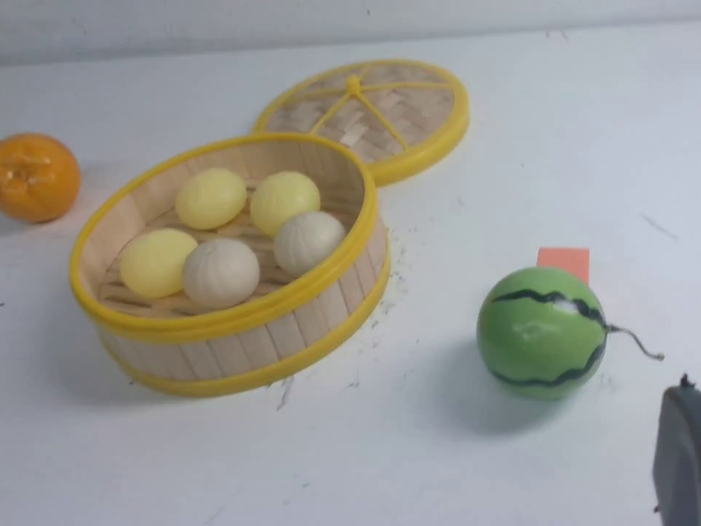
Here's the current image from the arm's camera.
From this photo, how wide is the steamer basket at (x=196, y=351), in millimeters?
That'd be about 200 millimeters.
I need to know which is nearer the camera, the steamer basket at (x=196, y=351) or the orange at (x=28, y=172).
The steamer basket, I think.
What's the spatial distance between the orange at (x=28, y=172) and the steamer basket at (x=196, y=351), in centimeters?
Around 30.8 centimeters, point to point.
